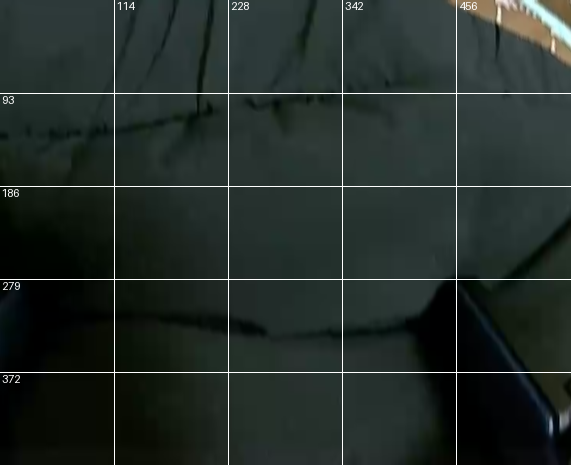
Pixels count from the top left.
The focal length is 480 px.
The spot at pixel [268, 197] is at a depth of ten centimetres.
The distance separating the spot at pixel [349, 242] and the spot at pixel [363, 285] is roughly one centimetre.
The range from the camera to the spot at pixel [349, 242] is eleven centimetres.
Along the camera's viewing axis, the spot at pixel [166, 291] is ten centimetres out.
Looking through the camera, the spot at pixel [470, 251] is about twelve centimetres away.
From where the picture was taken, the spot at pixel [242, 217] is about ten centimetres away.
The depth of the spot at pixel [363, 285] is eleven centimetres.
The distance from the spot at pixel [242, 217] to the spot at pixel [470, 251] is six centimetres.
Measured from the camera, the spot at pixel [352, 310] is eleven centimetres away.
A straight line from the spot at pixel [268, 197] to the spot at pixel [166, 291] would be three centimetres long.
